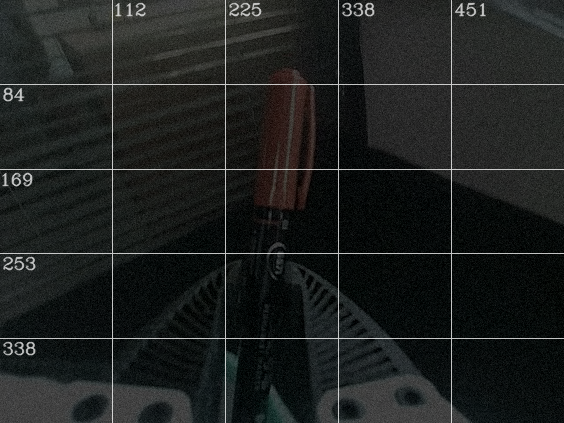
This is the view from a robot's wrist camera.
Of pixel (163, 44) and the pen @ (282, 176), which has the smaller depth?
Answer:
the pen @ (282, 176)
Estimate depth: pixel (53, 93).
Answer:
500 millimetres
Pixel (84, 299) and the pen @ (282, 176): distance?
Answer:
534 millimetres
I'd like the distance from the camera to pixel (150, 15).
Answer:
525 millimetres
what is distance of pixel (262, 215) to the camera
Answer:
129 millimetres
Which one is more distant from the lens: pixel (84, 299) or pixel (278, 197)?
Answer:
pixel (84, 299)
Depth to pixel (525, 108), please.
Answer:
459 millimetres
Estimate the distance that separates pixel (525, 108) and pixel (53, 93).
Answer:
571 millimetres
